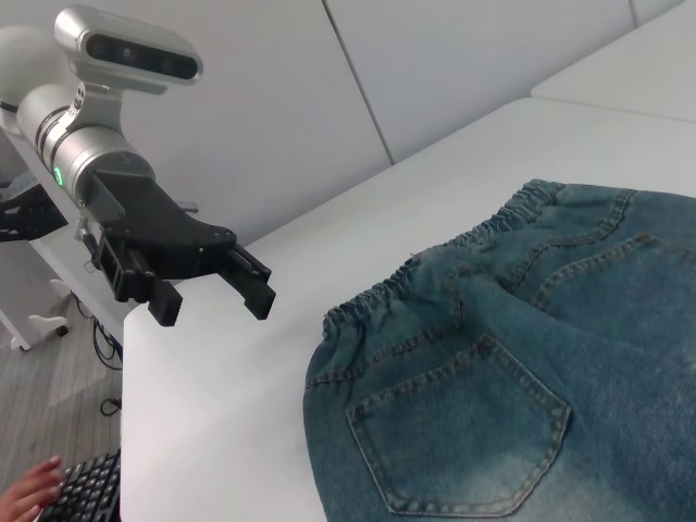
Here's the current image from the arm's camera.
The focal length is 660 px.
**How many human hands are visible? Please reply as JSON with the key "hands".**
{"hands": 1}

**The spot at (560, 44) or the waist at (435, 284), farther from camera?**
spot at (560, 44)

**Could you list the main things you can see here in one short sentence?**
There is a robot arm with a black gripper and a camera, a pair of blue jeans on a white table, and part of a hand by a black keyboard.

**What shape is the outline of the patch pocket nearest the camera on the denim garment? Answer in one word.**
Pentagon

